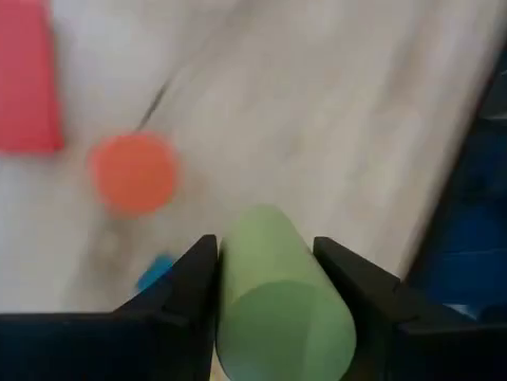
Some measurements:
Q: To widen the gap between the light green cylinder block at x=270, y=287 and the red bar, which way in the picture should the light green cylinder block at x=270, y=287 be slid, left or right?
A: right
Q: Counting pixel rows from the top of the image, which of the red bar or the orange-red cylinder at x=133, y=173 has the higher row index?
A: the orange-red cylinder
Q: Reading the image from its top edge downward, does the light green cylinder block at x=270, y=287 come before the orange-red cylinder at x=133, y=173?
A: no
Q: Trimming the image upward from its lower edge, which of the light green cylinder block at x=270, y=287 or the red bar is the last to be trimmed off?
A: the red bar
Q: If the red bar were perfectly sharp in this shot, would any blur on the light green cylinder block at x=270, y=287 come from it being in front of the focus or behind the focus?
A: in front of the focus
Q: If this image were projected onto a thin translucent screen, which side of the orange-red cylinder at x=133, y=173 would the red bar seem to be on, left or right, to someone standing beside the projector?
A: left
